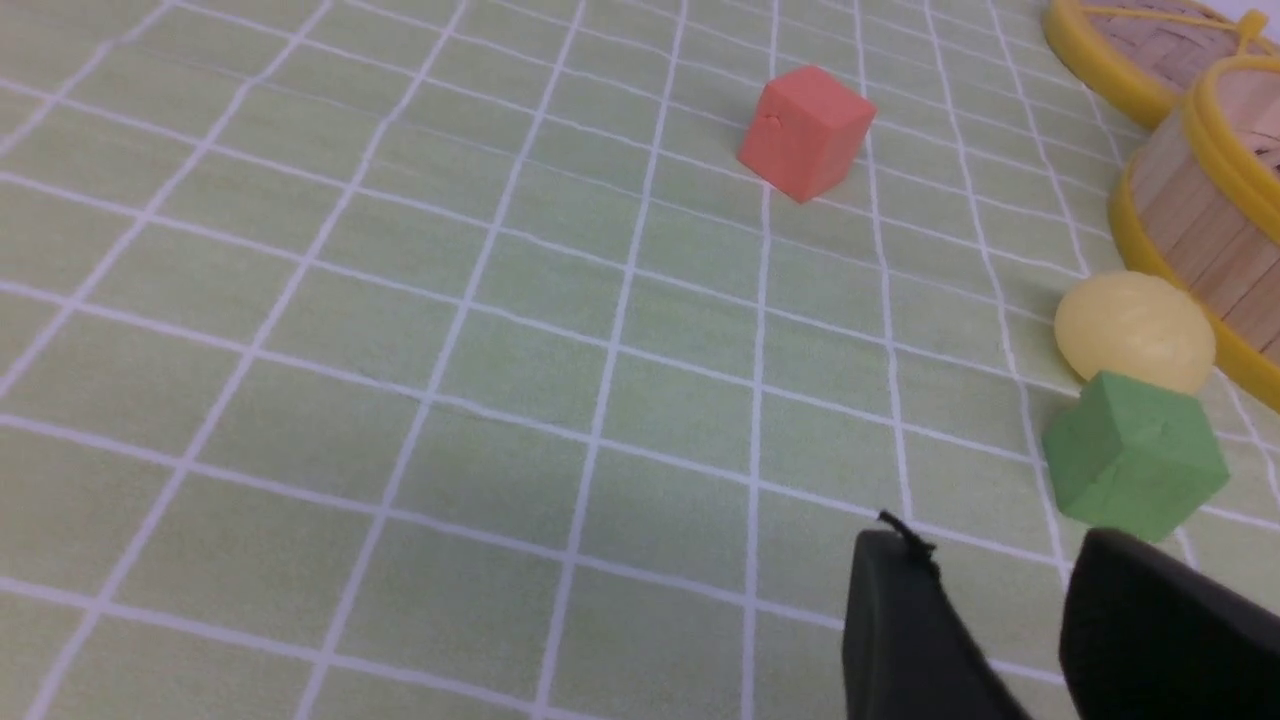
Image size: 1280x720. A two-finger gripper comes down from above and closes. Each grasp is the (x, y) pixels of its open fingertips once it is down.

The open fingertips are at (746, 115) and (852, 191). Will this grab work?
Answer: Yes

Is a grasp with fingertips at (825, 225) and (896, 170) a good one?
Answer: No

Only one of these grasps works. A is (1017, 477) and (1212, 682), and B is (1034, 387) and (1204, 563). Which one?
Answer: B

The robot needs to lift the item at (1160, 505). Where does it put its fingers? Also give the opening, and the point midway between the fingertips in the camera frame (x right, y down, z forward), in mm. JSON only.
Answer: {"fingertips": [[1029, 408], [1200, 536]], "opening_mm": 63, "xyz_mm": [152, 32, 296]}

